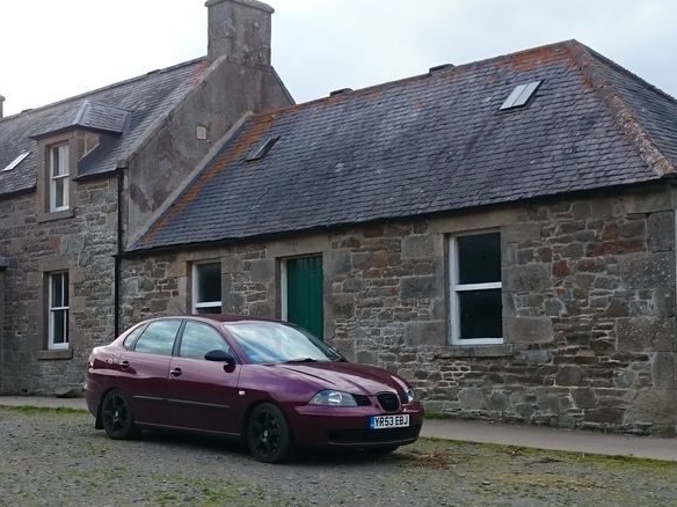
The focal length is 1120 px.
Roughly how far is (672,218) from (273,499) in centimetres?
758

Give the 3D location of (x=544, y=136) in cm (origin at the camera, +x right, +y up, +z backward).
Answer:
(297, 170, -1657)

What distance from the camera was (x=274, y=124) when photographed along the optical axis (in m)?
23.1

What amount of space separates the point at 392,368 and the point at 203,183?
277 inches

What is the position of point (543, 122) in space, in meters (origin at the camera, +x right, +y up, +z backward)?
(3.02, 1.95, -16.96)

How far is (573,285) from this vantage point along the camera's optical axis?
591 inches

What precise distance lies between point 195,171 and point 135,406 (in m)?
10.9

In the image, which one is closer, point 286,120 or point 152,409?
point 152,409

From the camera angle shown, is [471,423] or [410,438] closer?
[410,438]

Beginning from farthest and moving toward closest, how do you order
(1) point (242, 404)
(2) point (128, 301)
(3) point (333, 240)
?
1. (2) point (128, 301)
2. (3) point (333, 240)
3. (1) point (242, 404)

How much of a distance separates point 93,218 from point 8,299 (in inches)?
130

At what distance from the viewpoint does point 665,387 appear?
46.0 feet

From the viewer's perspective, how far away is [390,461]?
37.3ft

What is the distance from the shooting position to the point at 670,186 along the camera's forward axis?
1419 cm

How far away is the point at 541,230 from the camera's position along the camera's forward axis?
605 inches

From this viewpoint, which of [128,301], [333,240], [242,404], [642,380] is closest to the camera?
[242,404]

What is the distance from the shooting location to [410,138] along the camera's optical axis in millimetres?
18825

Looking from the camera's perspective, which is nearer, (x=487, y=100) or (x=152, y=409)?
(x=152, y=409)

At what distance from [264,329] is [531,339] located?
14.7 ft

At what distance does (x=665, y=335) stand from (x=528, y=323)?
6.56ft

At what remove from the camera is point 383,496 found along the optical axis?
891 cm

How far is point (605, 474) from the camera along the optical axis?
10512 mm

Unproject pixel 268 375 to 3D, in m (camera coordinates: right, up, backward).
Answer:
(-0.71, -1.24, -11.27)
